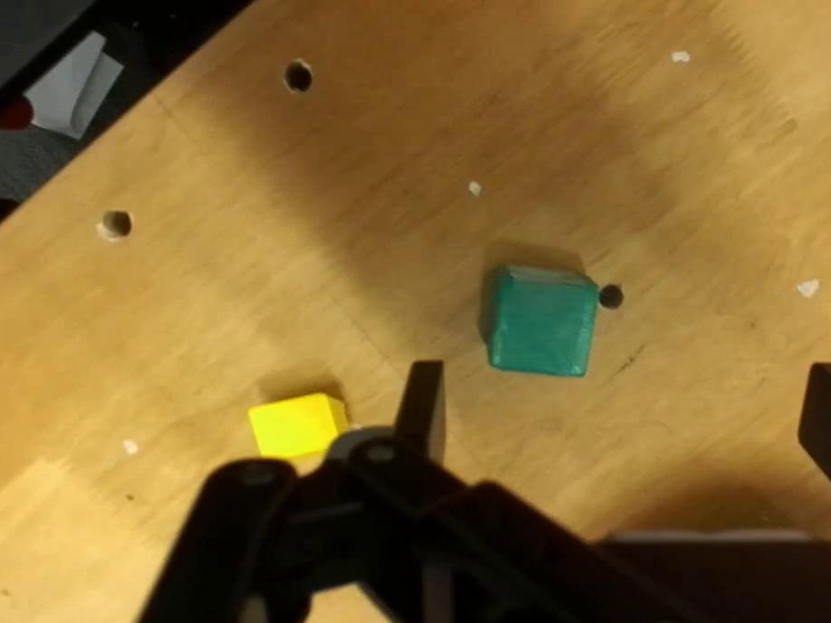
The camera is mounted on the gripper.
(1) If the photo were rotated 180 degrees, which side of the green block at <542, 310> would the yellow block at <300, 424> be on, left or right?
Solution: right
(2) If someone at the camera is told to take the rightmost of the two, which do they pick, the green block at <542, 310> or the yellow block at <300, 424>?
Solution: the green block
